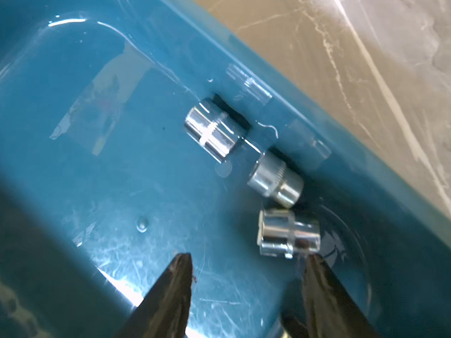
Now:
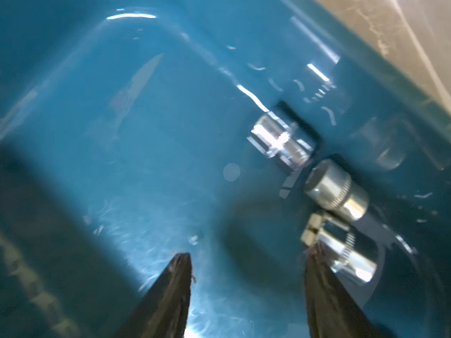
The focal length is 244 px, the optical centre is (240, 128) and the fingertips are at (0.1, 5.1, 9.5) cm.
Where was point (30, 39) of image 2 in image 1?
out of view
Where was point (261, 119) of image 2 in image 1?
[191, 111]
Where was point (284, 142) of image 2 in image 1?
[212, 131]
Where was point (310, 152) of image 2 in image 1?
[239, 139]
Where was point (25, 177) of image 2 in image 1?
out of view
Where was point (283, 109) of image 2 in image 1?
[214, 101]
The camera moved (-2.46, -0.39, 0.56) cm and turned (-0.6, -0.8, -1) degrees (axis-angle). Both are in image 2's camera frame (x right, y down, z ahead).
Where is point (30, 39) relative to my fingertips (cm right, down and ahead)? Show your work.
Match in image 1: out of view, so can't triangulate
Depth by eye ≈ 11.3 cm
Right of the camera ≈ -9.8 cm
Down from the camera ≈ -3.9 cm
From the fingertips = (right, down, depth) - fingertips = (-9.8, -3.9, 11.3) - (0.1, 5.1, 9.5) = (-9.9, -9.0, 1.8) cm
Between the fingers? no
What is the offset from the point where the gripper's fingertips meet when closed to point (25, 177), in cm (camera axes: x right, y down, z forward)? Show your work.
Match in image 1: out of view, so can't triangulate
Depth by eye ≈ 12.6 cm
Right of the camera ≈ -11.2 cm
Down from the camera ≈ 2.4 cm
From the fingertips = (right, down, depth) - fingertips = (-11.2, 2.4, 12.6) - (0.1, 5.1, 9.5) = (-11.3, -2.7, 3.1) cm
Between the fingers? no
